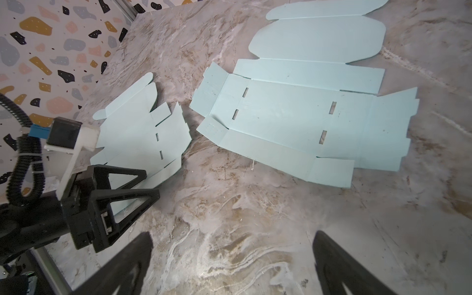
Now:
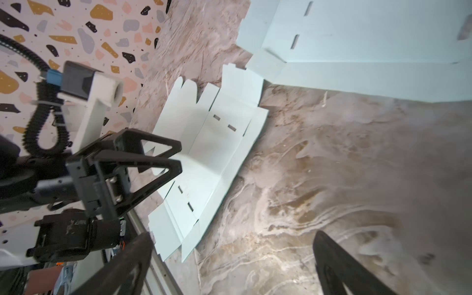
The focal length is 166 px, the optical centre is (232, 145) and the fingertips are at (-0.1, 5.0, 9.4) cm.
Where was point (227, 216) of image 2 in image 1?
[171, 262]
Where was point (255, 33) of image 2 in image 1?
[206, 101]
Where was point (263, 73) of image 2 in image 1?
[210, 137]
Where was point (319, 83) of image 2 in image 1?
[249, 153]
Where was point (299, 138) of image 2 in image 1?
[235, 192]
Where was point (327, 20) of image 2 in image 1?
[256, 106]
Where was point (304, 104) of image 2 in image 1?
[239, 165]
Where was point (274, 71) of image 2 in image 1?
[219, 136]
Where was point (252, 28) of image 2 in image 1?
[203, 96]
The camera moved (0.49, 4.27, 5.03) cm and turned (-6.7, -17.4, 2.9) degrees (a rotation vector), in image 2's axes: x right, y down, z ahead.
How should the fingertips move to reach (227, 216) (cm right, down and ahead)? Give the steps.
In image 1: (171, 262)
Lens distortion: small, but non-square pixels can throw off triangulation
Depth by eye ≈ 23.3 cm
Right of the camera ≈ -0.7 cm
Down from the camera ≈ 9.3 cm
Offset = (right, down, depth) − fingertips = (-0.7, 9.3, 23.3) − (-0.1, 5.0, 9.4) = (-0.6, 4.3, 13.9) cm
If I closed now, would that point be between the fingertips? no
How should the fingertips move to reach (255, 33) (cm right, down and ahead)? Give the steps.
In image 1: (206, 101)
Lens distortion: small, but non-square pixels can throw off triangulation
Depth by eye ≈ 24.3 cm
Right of the camera ≈ 3.5 cm
Down from the camera ≈ -15.5 cm
Offset = (right, down, depth) − fingertips = (3.5, -15.5, 24.3) − (-0.1, 5.0, 9.4) = (3.6, -20.5, 14.9) cm
If I closed now, would that point be between the fingertips? no
